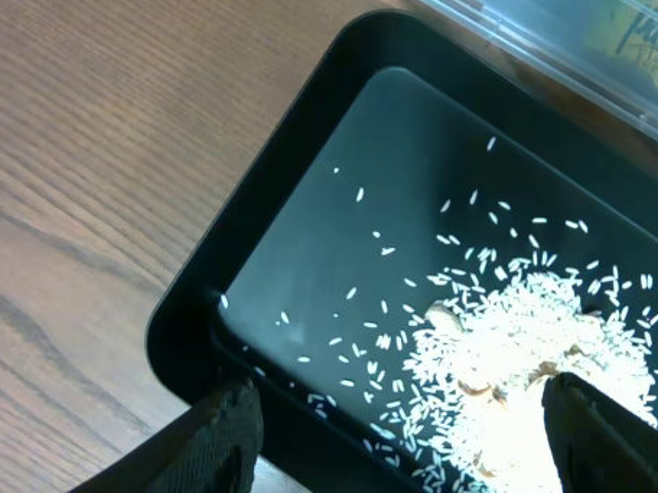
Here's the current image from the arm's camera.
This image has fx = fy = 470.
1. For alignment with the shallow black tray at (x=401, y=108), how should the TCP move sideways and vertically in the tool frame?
right by 0.3 centimetres and up by 2.7 centimetres
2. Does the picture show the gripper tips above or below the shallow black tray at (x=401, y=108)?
below
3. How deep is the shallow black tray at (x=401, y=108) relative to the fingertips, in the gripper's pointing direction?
16.1 centimetres
